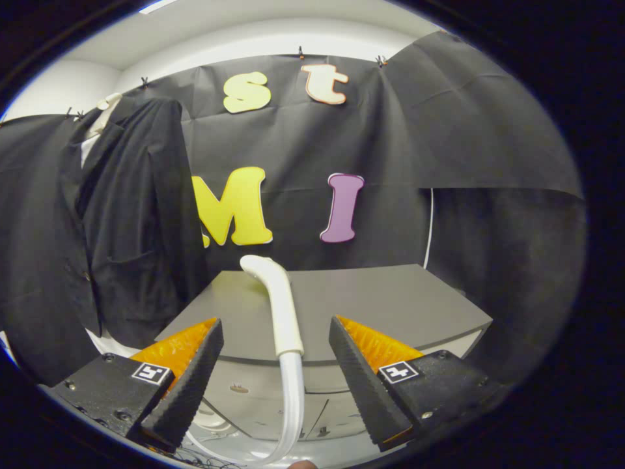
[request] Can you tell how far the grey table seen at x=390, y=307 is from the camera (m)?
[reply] 0.317 m.
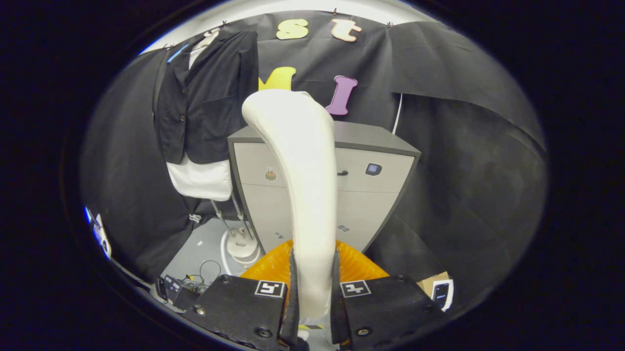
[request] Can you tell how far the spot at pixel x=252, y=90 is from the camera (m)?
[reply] 0.421 m.
